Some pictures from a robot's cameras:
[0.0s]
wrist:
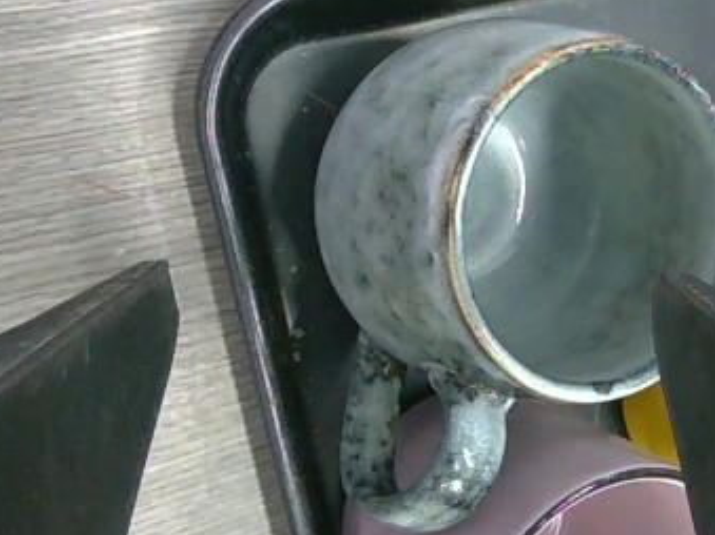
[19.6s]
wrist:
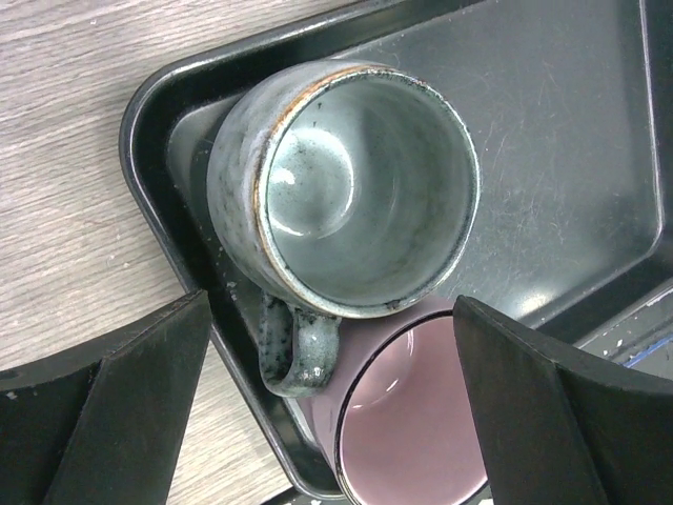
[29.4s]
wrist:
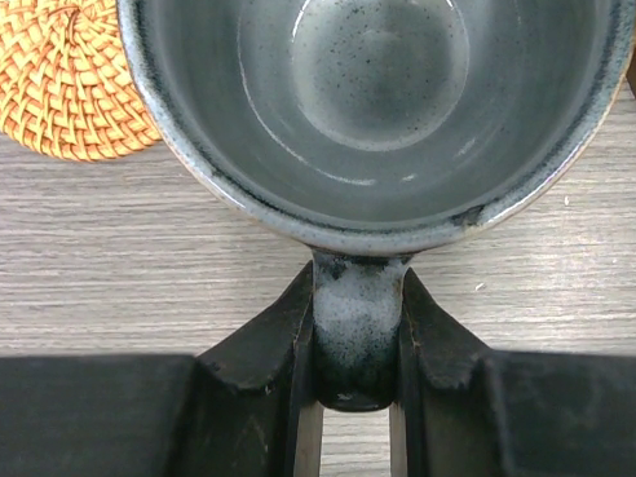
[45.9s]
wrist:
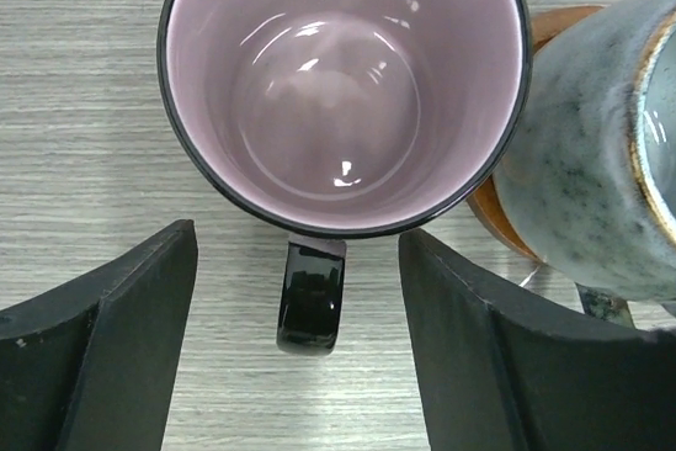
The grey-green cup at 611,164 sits 8.6 centimetres from the gripper's fingertips.
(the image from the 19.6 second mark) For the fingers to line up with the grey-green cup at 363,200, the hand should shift 1.5 centimetres right.
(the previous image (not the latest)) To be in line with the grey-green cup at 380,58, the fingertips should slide 0.7 centimetres right.
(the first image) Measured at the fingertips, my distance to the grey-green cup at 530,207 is 11.2 centimetres.
